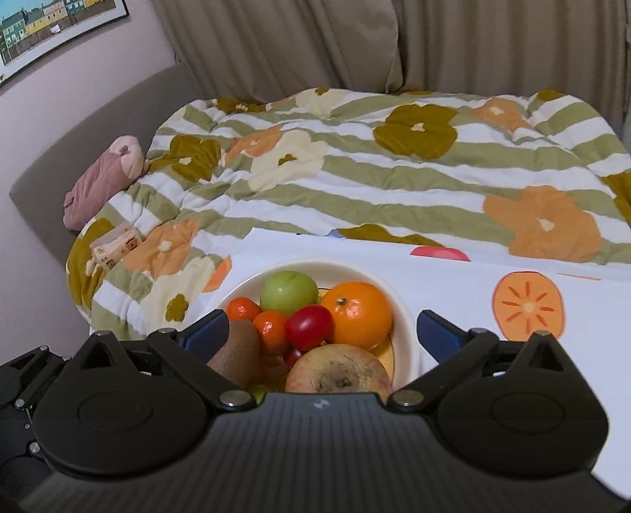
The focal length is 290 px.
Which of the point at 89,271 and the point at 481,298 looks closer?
the point at 481,298

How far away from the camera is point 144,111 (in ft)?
3.47

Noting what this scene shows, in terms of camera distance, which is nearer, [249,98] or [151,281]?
[151,281]

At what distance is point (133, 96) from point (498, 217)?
143.3 cm

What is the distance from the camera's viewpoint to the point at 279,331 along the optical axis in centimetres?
21.3

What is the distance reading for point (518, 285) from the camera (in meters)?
0.24

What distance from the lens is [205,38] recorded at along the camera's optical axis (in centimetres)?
115.1

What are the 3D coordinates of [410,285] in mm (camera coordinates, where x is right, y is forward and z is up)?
(91, 282, -44)

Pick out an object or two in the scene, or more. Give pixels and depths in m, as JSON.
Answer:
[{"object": "red plum", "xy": [308, 328], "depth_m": 0.203}]

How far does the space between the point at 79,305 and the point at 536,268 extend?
3.619 ft

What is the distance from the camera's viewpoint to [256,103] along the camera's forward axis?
4.569 feet

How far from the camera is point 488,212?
0.54 metres

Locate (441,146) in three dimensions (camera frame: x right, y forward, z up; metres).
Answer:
(0.324, 0.709, 0.256)

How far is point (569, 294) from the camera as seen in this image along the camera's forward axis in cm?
21.6

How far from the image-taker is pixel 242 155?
938mm

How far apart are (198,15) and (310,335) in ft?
5.20

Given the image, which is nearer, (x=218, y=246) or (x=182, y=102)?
(x=218, y=246)

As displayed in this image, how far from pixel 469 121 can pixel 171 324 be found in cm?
90.9
